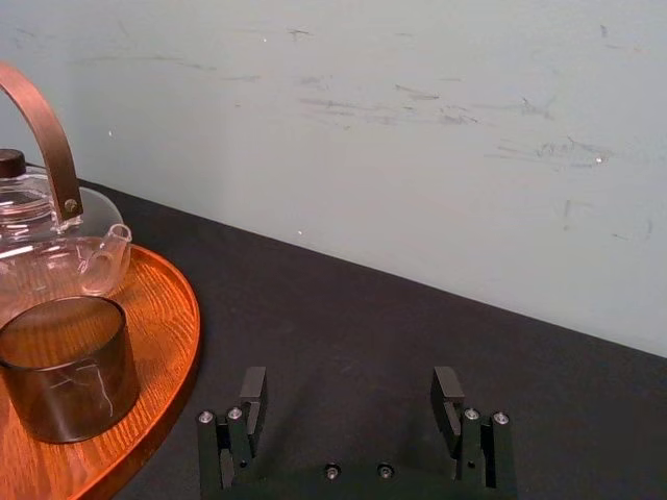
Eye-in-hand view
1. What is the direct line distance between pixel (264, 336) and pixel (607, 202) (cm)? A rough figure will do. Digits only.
30
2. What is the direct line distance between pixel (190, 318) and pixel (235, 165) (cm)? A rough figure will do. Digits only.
20
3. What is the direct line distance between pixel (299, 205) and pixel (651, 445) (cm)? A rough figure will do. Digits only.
36
